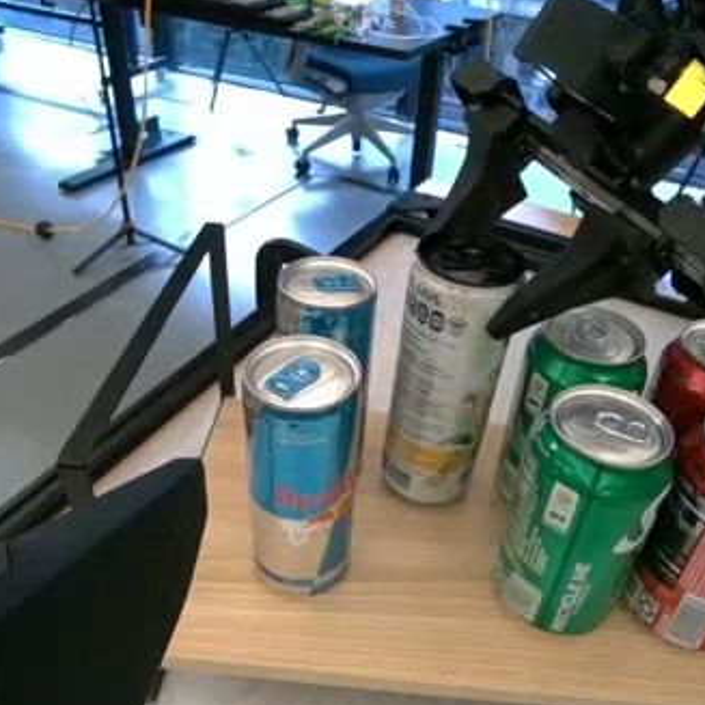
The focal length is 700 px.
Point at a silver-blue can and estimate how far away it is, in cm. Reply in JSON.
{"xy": [305, 376], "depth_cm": 30.2}
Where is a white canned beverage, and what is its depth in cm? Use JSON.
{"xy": [466, 270], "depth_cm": 33.8}
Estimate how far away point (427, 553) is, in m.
0.39
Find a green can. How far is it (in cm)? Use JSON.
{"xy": [596, 458], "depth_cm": 29.1}
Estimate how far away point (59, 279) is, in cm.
231.1
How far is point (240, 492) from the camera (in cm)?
42.0
